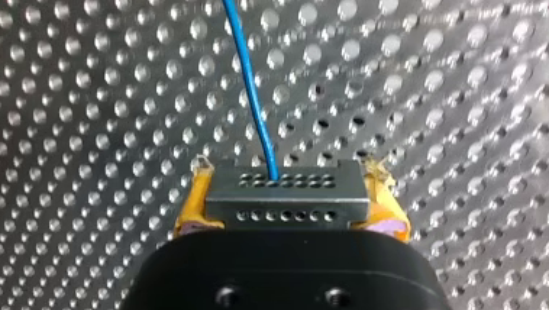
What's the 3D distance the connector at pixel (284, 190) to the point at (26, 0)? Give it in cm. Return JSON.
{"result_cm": 23.4}
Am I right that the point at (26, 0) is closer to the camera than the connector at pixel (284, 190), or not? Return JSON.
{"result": false}
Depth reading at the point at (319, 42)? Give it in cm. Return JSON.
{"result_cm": 22.8}
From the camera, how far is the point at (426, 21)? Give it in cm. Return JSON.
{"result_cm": 21.2}
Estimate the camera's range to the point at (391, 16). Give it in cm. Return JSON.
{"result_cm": 21.5}
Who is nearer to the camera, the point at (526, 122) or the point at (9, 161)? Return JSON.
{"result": "point at (526, 122)"}
